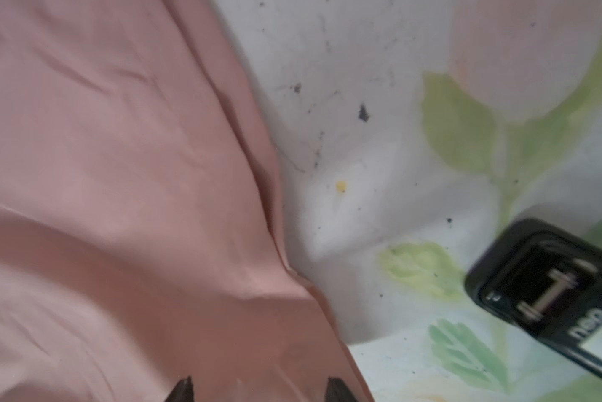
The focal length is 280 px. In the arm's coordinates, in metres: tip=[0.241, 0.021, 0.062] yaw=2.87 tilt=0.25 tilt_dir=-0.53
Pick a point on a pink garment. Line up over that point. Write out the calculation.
Pink garment: at (58, 45)
Going straight down, the gripper lands at: (281, 300)
Offset right in the picture ~ -0.089 m
Offset up in the picture ~ 0.103 m
Picture right, in the arm's axes = (cos(yaw), sin(yaw)) = (cos(2.87), sin(2.87)) = (-0.963, 0.268)
Picture up, in the arm's axes = (-sin(yaw), cos(yaw)) = (-0.268, -0.963)
Move = offset right * picture right + offset up * picture up = -0.089 * (-0.963, 0.268) + 0.103 * (-0.268, -0.963) = (0.058, -0.123) m
Goal = tip + move = (0.241, 0.021) + (0.058, -0.123) = (0.299, -0.102) m
Distance to move = sqrt(0.058**2 + (-0.123)**2) = 0.136 m
Already lined up (within 0.02 m)? 0.136 >= 0.02, so no
